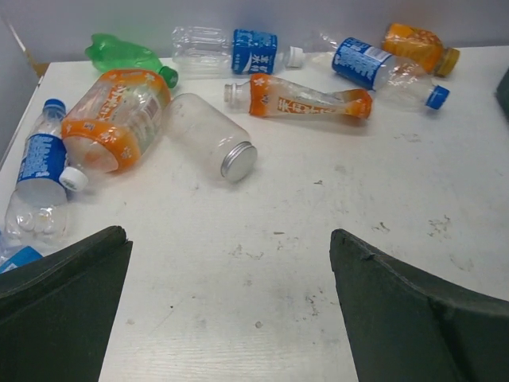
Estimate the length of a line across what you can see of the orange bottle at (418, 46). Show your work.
True size: about 11.7 cm
Edges: (387, 30), (454, 65)
Apparent size = sqrt((454 - 387)^2 + (65 - 30)^2) = 76 px
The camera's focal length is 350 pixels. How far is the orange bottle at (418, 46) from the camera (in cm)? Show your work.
Distance from the camera = focal length * true size / apparent size = 350 * 11.7 / 76 = 53.9 cm
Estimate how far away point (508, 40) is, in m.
0.59
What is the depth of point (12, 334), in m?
0.07
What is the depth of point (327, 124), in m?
0.51
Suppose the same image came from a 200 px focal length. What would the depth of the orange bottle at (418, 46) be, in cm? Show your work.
Distance from the camera = focal length * true size / apparent size = 200 * 11.7 / 76 = 30.8 cm
